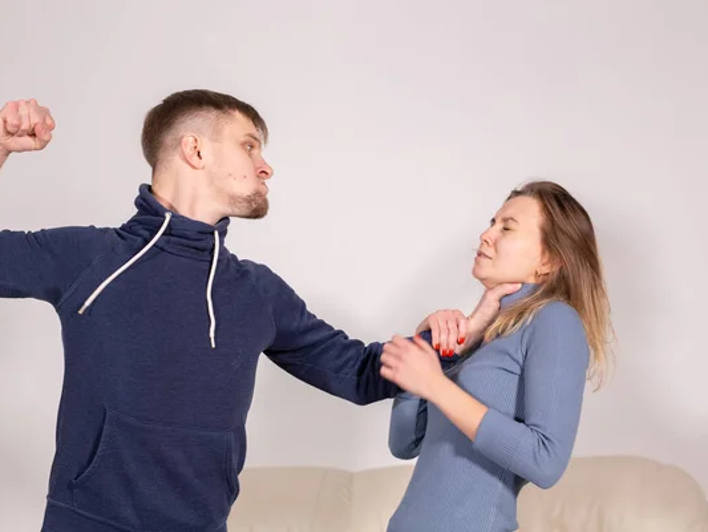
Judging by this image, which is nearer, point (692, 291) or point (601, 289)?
point (601, 289)

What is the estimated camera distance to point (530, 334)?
6.22 ft

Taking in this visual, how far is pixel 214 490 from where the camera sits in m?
1.94

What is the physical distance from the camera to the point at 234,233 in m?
3.21

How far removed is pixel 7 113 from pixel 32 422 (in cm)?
167

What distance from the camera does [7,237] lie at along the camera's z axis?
1.83 metres

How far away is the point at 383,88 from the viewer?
132 inches

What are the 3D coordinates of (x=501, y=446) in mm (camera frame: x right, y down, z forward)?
(257, 314, 1775)

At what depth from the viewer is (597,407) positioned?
3.28 metres

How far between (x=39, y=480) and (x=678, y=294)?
83.2 inches

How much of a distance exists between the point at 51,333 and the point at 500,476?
1.79 meters

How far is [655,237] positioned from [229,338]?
1.79 m

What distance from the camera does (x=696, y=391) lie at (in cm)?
324

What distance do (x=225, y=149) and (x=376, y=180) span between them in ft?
4.08

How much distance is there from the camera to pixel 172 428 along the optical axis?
1.88m

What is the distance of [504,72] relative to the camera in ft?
11.0

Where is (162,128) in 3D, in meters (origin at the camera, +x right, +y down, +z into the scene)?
(-0.41, -0.29, 2.16)

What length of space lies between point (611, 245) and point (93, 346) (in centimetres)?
191

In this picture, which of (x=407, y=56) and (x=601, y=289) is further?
(x=407, y=56)

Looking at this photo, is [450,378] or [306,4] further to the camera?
[306,4]

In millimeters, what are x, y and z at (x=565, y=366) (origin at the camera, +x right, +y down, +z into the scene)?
(378, 180, 1824)
